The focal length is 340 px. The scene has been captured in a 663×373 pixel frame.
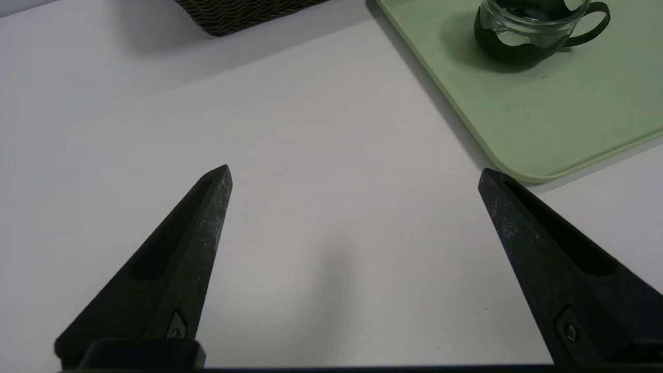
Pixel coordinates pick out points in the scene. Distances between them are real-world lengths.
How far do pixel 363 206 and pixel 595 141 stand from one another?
17.9 cm

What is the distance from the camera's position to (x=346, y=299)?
0.710 feet

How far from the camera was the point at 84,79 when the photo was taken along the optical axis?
1.096ft

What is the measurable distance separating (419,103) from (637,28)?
0.205 m

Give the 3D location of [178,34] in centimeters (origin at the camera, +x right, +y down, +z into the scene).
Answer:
(-16.1, -16.3, 35.1)

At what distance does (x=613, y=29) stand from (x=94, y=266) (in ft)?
1.540

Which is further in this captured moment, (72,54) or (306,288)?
(72,54)

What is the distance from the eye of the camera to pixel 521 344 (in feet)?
0.640

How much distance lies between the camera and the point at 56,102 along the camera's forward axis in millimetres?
324

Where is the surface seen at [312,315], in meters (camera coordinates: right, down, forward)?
(-0.012, 0.081, 0.214)

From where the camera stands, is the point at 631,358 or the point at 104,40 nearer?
the point at 631,358

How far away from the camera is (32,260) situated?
0.251 meters

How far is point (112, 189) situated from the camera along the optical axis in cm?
27.2

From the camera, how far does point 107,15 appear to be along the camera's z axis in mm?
378

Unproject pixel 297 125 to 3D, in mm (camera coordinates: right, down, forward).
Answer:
(-29, -54, 282)

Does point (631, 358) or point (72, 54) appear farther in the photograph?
point (72, 54)

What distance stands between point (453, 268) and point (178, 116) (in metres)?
0.260

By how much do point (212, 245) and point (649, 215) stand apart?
27.6 cm

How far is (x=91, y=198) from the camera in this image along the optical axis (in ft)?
0.886

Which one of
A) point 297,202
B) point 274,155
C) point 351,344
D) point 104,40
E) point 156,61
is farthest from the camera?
point 104,40

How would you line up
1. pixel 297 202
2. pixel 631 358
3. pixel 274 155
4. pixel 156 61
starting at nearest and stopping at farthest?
pixel 631 358, pixel 297 202, pixel 274 155, pixel 156 61

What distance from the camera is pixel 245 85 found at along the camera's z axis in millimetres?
308
